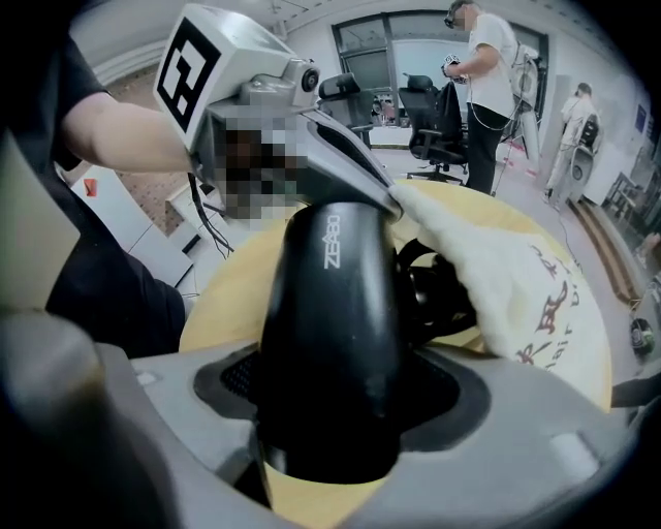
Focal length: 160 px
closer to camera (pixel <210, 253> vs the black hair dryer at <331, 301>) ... The black hair dryer at <331, 301>
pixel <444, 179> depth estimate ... 4.7 ft
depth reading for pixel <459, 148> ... 3.6 ft
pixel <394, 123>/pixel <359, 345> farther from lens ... Pixel <394, 123>
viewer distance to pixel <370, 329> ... 0.3 ft
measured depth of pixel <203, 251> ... 5.3 ft
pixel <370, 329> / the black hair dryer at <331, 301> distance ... 0.1 ft
